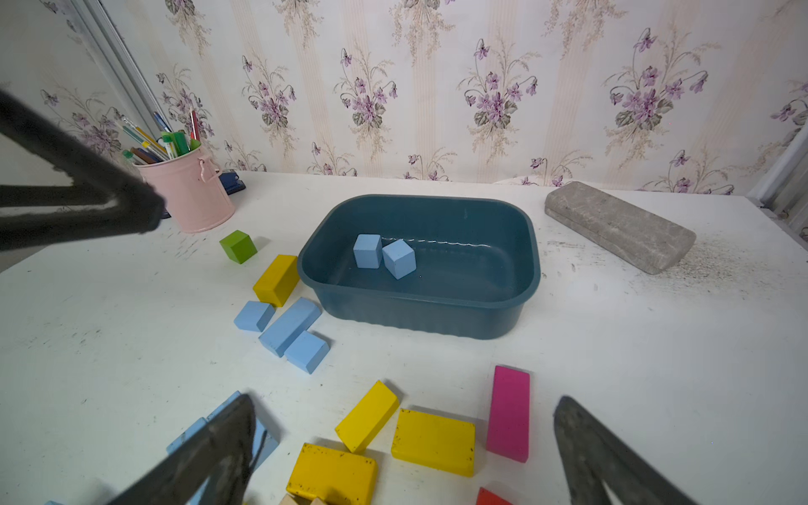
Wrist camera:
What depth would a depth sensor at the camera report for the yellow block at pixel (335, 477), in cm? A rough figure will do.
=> 20
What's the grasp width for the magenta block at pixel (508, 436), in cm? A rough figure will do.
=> 3
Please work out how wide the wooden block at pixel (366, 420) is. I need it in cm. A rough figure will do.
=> 3
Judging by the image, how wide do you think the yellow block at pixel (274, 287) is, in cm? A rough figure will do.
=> 4
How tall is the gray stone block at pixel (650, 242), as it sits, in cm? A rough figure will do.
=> 4
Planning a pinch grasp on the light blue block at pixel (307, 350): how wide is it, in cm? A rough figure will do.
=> 3
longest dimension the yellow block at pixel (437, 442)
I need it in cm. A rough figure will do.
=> 6
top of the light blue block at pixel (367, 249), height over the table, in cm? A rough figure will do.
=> 3
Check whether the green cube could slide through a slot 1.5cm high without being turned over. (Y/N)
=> N.
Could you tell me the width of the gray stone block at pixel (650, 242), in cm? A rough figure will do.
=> 7
